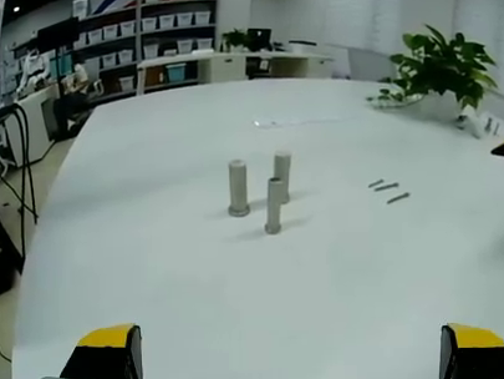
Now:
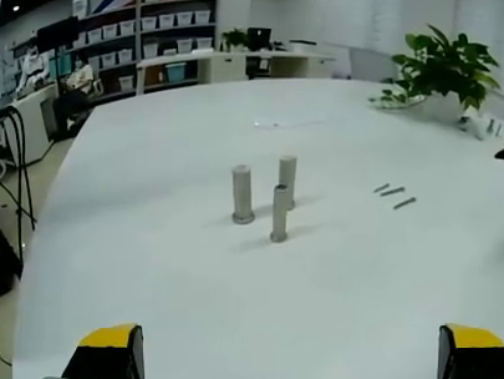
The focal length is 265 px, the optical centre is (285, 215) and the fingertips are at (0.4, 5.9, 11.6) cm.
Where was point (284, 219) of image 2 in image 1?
[279, 211]
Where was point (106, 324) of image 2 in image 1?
[104, 324]
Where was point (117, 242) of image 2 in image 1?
[116, 237]
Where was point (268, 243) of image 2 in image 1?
[262, 235]
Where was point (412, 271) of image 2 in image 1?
[406, 264]
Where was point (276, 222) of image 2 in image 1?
[271, 214]
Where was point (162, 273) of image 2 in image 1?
[159, 265]
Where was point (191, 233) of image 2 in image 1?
[188, 226]
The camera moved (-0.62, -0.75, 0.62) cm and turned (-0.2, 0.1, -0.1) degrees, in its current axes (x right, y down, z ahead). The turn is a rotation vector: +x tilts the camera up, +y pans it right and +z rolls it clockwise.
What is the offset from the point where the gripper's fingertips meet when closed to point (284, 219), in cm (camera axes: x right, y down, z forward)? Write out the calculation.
Same point in image 1: (279, 211)
Lens distortion: small
With the camera's turn undone = (279, 211) rotated by (0.2, -0.1, 0.1) degrees = (279, 210)
Disparity in y = 210 − 219 = -9 px, too small to triangulate
Estimated depth ≈ 27.2 cm
Right of the camera = (x − centre x) × depth ÷ focal length = (284 − 285) × 27.2 ÷ 265 = -0.1 cm
Down from the camera = (y − centre y) × depth ÷ focal length = (219 − 215) × 27.2 ÷ 265 = 0.4 cm
From the fingertips = (right, down, depth) − fingertips = (-0.1, 0.4, 27.2) − (0.4, 5.9, 11.6) = (-0.5, -5.5, 15.6) cm
Between the fingers? no
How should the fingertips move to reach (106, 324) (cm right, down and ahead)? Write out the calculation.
Same point in image 1: (104, 324)
Lens distortion: too large to triangulate
Estimated depth ≈ 18.0 cm
Right of the camera ≈ -15.9 cm
Down from the camera ≈ 9.7 cm
From the fingertips = (right, down, depth) − fingertips = (-15.9, 9.7, 18.0) − (0.4, 5.9, 11.6) = (-16.3, 3.8, 6.4) cm
Between the fingers? no
